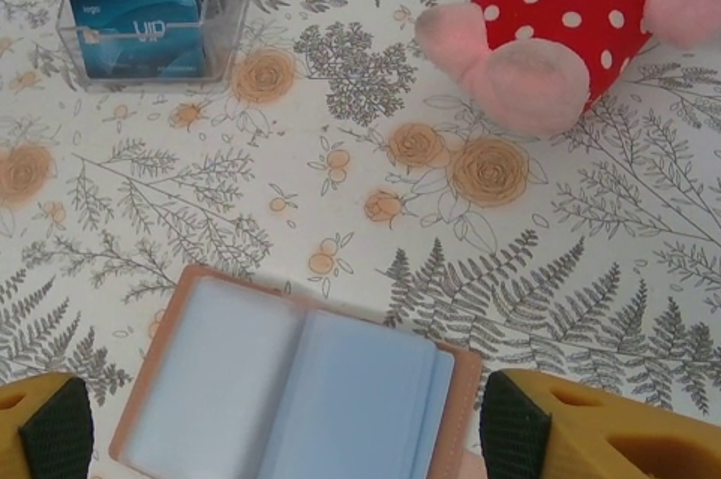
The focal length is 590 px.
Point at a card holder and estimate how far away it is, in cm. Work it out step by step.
Pixel: (314, 422)
Edges: (140, 371), (456, 471)
Size in pixels = sqrt((456 - 140)**2 + (471 - 371)**2) = 331 px
Real size ~ 15.9 cm
Distance from the camera = focal length * real size / size in pixels = 590 * 15.9 / 331 = 28.3 cm
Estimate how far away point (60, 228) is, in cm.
36.3
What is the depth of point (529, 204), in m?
0.294
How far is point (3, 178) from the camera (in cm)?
39.2
